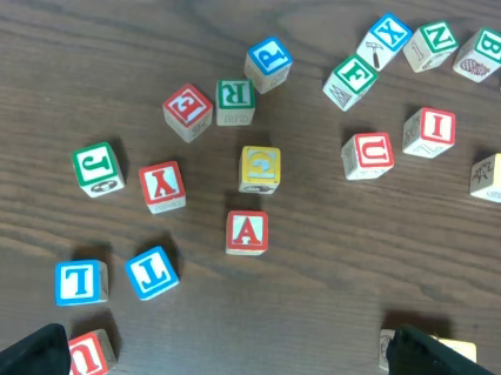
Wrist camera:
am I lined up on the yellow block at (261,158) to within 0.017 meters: No.
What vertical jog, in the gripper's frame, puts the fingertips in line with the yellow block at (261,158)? 0.02 meters down.
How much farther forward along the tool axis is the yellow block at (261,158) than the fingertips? 0.22 meters.
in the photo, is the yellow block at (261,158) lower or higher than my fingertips Higher.
